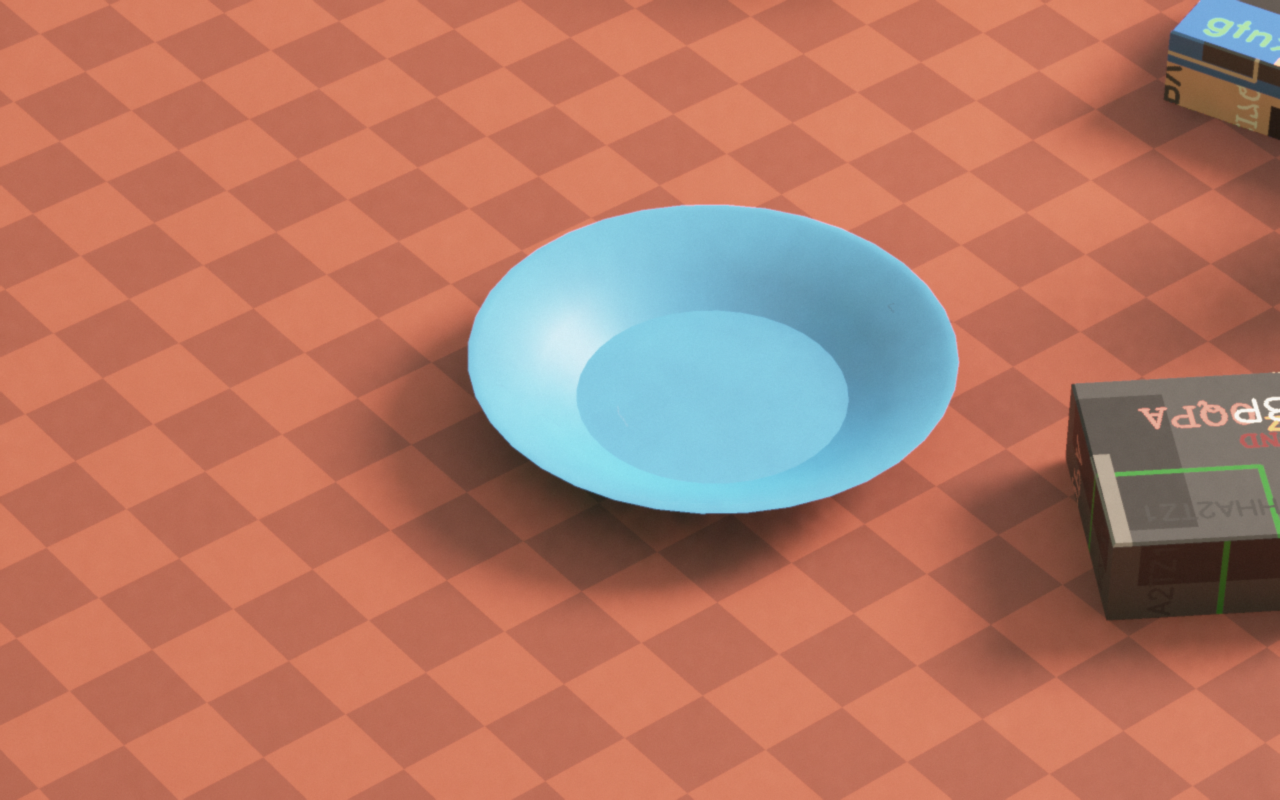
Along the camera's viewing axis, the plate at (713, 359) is 4.5 ft out.
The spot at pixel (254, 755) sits 4.1 ft from the camera.
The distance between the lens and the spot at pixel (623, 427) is 4.5 ft.
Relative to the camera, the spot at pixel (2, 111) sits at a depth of 4.9 ft.
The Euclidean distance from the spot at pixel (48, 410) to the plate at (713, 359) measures 0.7 ft.
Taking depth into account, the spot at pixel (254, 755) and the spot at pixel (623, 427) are 0.6 ft apart.
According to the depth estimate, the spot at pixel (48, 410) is 4.5 ft from the camera.
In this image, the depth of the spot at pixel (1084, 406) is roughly 4.3 ft.
